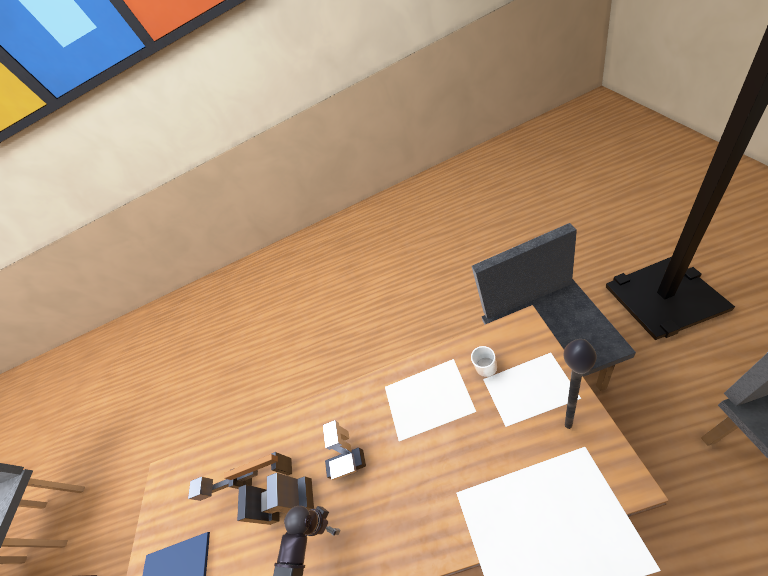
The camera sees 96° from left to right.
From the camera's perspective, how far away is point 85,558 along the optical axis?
2255 millimetres

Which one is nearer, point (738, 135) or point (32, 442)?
point (738, 135)

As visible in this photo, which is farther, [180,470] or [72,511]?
[72,511]

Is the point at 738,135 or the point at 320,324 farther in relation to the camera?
the point at 320,324

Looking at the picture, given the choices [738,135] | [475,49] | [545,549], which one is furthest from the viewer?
[475,49]

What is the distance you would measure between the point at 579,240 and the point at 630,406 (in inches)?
44.18

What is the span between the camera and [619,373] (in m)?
1.786

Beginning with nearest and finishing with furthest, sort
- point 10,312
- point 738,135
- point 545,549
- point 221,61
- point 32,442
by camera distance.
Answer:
1. point 545,549
2. point 738,135
3. point 221,61
4. point 32,442
5. point 10,312

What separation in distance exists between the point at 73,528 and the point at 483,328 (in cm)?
318.9

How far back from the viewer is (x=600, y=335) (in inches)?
58.89

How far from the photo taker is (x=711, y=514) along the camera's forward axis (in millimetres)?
1379

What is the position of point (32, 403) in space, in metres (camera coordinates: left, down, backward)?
(3.576, 1.175, -3.494)

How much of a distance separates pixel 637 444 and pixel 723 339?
2.325 feet

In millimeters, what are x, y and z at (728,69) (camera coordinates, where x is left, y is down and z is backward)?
(-2156, -1368, -2149)

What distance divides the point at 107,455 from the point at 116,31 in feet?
9.974

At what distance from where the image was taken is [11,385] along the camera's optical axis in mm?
3840

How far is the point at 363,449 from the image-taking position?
1.278 meters

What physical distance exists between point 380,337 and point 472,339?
1145 millimetres

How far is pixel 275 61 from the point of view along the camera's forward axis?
2.537 m

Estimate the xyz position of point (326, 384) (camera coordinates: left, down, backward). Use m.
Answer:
(0.399, 0.669, -2.381)

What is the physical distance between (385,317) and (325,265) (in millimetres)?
908

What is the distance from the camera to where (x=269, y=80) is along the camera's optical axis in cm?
261.4

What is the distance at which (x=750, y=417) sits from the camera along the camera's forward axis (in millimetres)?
1168
